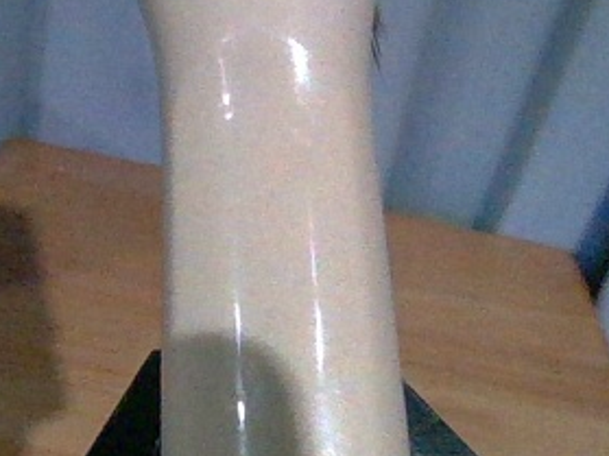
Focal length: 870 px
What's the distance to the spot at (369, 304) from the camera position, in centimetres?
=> about 8.1 cm
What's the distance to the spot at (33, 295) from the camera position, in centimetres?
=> about 55.8 cm
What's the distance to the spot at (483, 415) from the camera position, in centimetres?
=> about 56.3 cm
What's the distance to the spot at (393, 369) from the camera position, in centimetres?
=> about 8.2 cm
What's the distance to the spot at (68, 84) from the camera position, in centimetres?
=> about 70.6 cm
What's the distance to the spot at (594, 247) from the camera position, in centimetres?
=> about 72.3 cm
